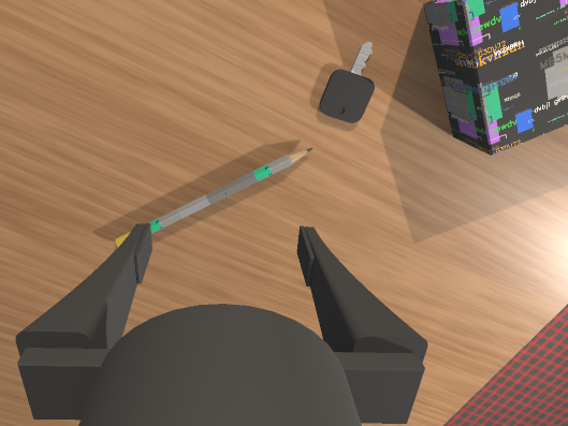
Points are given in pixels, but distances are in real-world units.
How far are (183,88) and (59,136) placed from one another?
83 mm

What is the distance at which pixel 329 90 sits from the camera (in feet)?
0.78

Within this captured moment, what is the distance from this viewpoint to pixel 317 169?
26.2cm

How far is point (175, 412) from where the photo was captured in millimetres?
65

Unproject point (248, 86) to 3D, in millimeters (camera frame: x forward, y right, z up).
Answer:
(232, -22, 75)

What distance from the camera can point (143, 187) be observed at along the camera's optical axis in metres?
0.25

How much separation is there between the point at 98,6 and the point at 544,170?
0.30m

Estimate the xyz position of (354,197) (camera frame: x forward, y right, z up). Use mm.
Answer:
(275, 46, 11)

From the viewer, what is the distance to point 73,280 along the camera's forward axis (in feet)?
0.89

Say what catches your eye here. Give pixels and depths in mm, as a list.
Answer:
- box (558, 39): 208 mm
- pencil (222, 192): 251 mm
- key (349, 90): 239 mm

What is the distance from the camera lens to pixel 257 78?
0.757ft

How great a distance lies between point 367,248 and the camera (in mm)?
295

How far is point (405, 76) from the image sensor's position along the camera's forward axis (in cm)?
24.4
